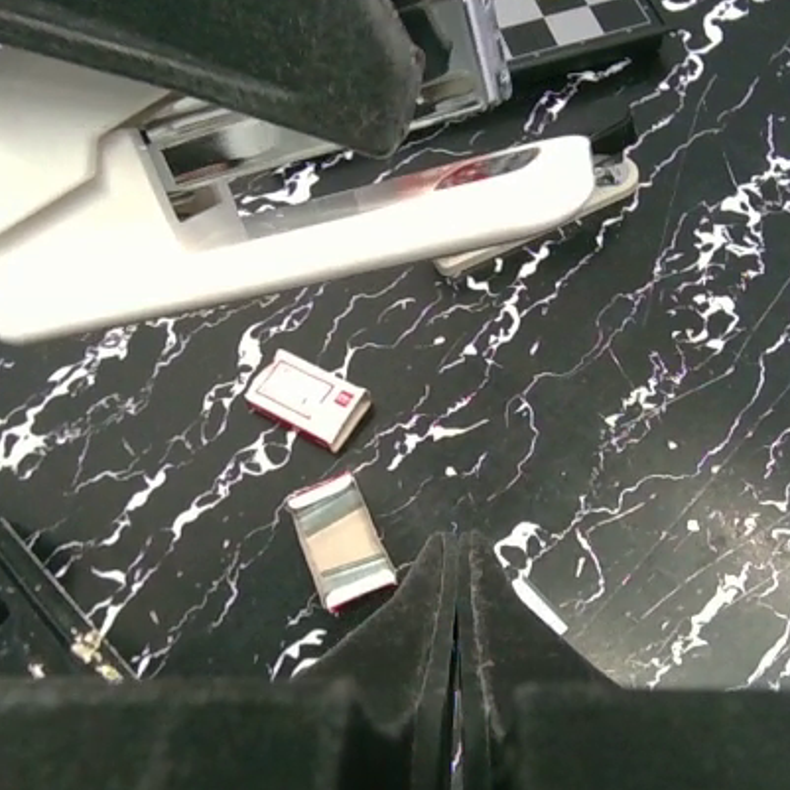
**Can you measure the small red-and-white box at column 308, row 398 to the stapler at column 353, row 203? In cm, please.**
Best guess: 35.2 cm.

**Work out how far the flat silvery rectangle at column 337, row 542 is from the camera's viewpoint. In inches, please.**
About 16.5 in from the camera.

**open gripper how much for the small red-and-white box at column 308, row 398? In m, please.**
I'd put it at 0.039 m.

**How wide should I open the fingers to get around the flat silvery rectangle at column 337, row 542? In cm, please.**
Approximately 4.1 cm.

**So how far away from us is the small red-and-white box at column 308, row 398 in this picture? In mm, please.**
460 mm.

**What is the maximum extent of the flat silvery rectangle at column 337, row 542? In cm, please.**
6.7 cm end to end.

